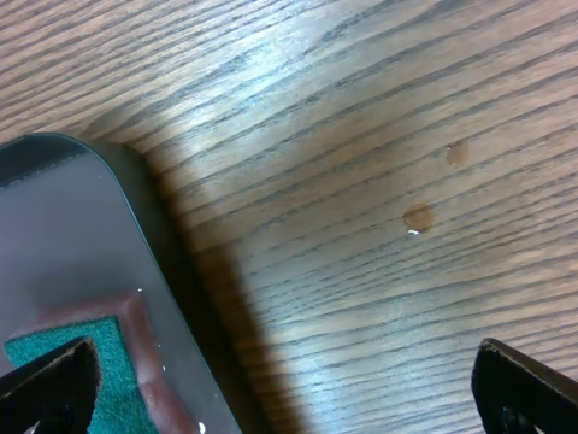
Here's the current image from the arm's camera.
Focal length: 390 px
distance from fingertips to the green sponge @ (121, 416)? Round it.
5 inches, roughly.

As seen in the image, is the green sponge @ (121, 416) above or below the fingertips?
In the image, the green sponge @ (121, 416) is below the fingertips.

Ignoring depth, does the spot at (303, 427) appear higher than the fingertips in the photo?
No.

